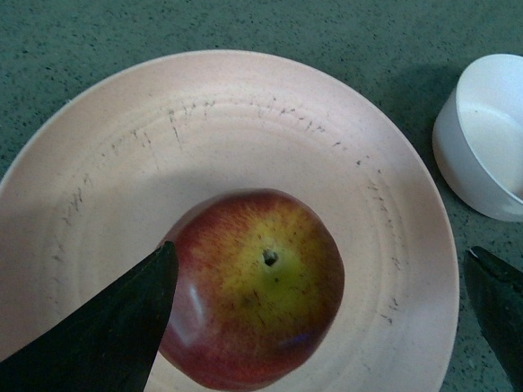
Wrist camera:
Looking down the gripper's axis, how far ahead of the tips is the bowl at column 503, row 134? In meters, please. 0.178 m.
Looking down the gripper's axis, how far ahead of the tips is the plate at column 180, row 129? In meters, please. 0.121 m.
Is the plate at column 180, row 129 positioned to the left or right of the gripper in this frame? Left.
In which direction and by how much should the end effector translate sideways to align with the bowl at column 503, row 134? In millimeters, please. 159 mm right.
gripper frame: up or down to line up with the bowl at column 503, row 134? Down.
